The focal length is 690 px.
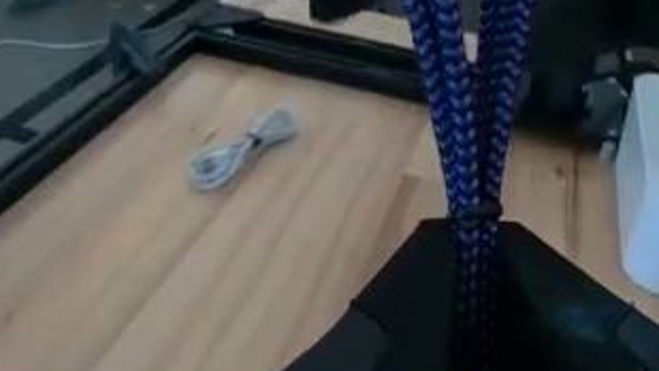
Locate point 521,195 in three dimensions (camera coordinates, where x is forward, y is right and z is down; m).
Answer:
(0.557, 0.158, 0.008)

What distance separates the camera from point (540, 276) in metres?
0.083

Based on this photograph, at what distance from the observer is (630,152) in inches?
21.07

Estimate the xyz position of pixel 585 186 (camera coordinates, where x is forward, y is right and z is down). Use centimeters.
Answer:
(56.9, 21.9, 0.1)

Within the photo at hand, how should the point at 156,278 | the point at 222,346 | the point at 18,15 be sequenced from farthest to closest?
the point at 18,15 → the point at 156,278 → the point at 222,346

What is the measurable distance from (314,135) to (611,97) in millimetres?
277

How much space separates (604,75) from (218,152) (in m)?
0.353

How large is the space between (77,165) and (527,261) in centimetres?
52.1

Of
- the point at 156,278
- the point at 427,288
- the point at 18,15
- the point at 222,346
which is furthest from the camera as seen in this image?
the point at 18,15

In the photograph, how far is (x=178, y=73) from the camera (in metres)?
0.682

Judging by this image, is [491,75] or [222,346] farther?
[222,346]

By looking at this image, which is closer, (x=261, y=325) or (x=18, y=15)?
(x=261, y=325)

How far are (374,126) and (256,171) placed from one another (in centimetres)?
12.3

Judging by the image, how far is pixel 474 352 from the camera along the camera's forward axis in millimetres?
95

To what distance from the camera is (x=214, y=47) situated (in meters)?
0.714

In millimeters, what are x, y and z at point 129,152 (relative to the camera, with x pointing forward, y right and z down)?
(576, -158, -27)

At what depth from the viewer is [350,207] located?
1.752 feet

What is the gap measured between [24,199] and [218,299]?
0.175 metres

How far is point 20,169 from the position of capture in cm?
52.5

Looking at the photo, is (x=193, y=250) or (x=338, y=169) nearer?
(x=193, y=250)

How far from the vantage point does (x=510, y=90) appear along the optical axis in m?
0.097

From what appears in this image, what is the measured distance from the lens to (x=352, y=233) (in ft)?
1.670

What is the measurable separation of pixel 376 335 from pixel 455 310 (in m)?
0.019
